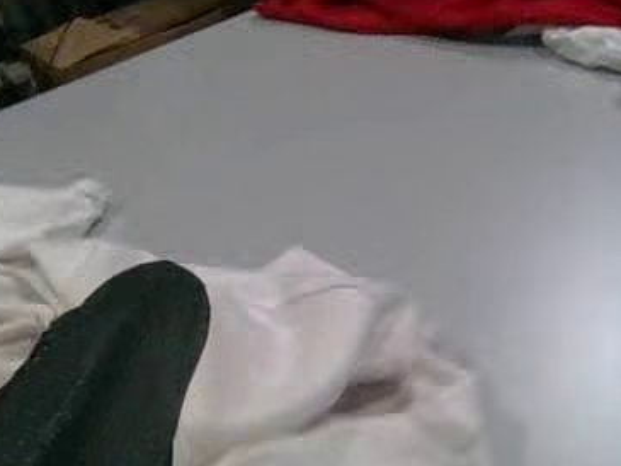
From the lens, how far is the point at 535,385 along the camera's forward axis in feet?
0.83

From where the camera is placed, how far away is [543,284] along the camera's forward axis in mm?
300

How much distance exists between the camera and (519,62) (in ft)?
1.67

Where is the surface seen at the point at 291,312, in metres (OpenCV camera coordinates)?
(-0.006, 0.027, 0.240)

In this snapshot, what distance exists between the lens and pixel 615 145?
38.2 cm

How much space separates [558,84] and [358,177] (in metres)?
0.16

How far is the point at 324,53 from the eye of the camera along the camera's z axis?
616 mm

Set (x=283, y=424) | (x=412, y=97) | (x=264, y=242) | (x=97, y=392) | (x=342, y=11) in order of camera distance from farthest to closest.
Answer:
(x=342, y=11), (x=412, y=97), (x=264, y=242), (x=283, y=424), (x=97, y=392)

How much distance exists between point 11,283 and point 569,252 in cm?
23.1

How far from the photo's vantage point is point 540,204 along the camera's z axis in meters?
0.35

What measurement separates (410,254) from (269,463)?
182 millimetres

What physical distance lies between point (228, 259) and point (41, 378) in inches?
12.00

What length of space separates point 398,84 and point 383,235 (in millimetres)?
201

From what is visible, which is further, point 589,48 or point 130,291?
point 589,48

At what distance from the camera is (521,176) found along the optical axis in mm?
379

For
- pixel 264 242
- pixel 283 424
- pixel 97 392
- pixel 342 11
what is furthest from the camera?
pixel 342 11

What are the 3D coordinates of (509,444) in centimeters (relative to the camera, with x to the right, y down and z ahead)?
(6.8, 7.3, 23.3)

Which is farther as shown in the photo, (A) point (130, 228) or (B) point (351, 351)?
(A) point (130, 228)

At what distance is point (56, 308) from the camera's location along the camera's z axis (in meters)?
0.20

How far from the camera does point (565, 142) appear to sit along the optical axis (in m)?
0.40

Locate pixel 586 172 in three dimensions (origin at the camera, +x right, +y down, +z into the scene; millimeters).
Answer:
(149, -33, 367)

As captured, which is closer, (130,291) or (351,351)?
(130,291)
